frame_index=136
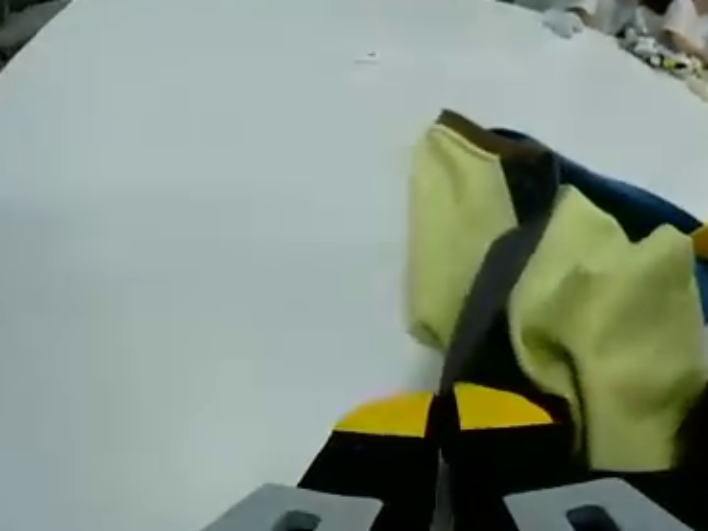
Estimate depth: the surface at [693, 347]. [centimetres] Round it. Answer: 14 cm
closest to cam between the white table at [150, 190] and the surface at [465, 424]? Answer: the surface at [465, 424]
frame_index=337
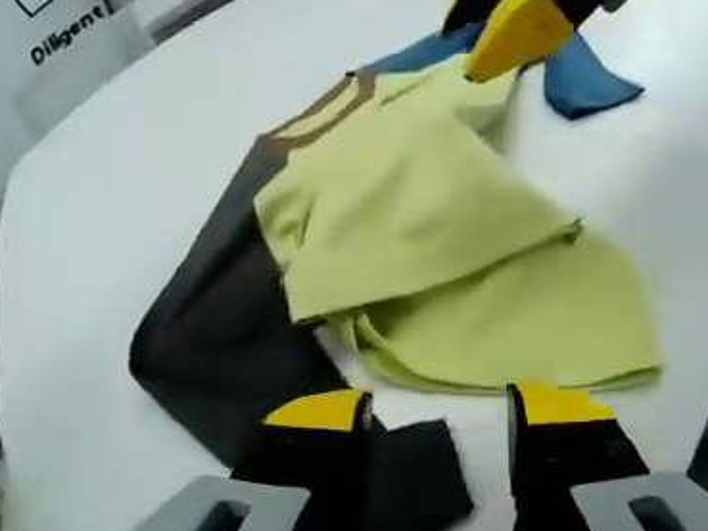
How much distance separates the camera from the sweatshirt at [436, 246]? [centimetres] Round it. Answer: 20 cm
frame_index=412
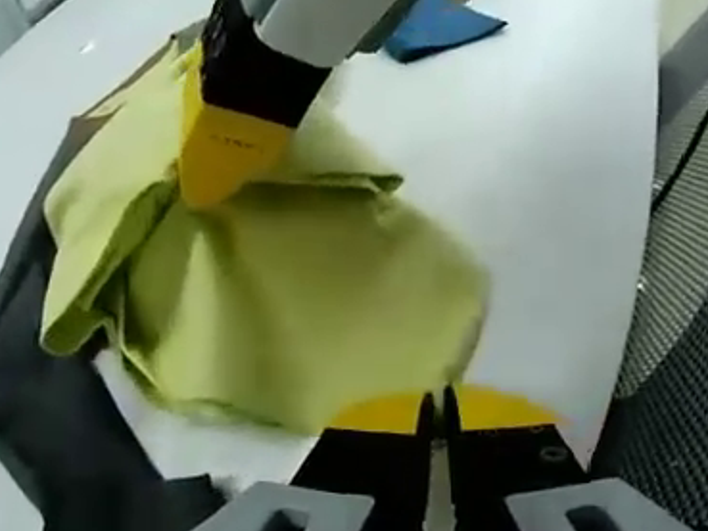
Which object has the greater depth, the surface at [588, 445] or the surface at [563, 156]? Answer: the surface at [563, 156]
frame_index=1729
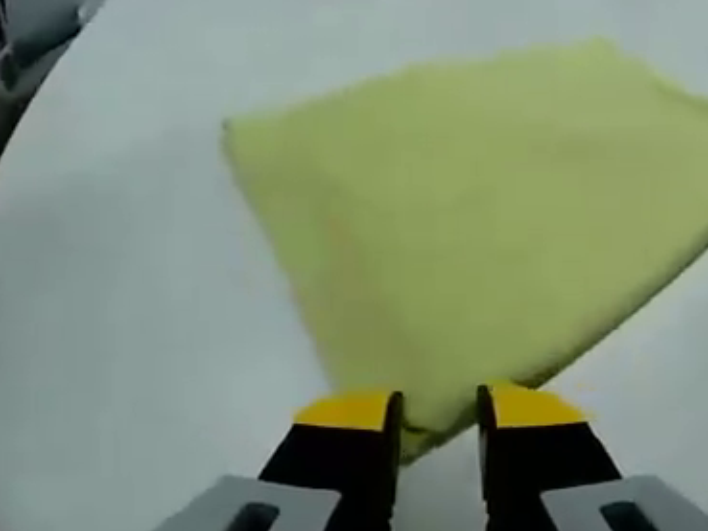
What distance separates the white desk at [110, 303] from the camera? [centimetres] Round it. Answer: 18 cm
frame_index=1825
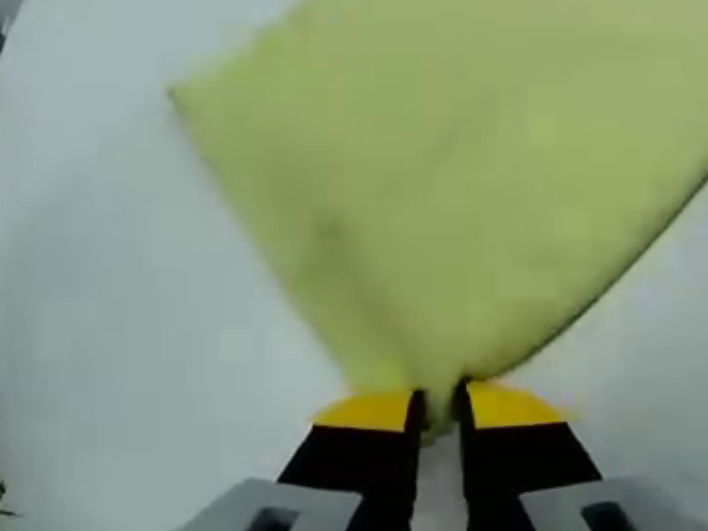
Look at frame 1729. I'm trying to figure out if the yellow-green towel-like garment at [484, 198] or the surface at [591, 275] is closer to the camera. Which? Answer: the surface at [591, 275]
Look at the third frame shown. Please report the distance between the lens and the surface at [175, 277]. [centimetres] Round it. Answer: 14 cm
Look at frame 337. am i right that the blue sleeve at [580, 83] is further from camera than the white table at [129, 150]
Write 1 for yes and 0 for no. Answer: 0
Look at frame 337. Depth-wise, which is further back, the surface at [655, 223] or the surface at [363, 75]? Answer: the surface at [363, 75]
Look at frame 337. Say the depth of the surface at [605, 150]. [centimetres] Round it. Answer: 23 cm
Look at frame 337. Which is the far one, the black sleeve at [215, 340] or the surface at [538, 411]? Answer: the black sleeve at [215, 340]
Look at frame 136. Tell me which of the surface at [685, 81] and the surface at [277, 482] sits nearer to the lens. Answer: the surface at [277, 482]
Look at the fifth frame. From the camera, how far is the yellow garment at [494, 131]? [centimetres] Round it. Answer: 14 cm
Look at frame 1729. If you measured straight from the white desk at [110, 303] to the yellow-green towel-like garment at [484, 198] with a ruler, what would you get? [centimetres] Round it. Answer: 20 cm
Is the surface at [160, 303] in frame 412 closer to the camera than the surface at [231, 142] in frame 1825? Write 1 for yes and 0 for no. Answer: 1
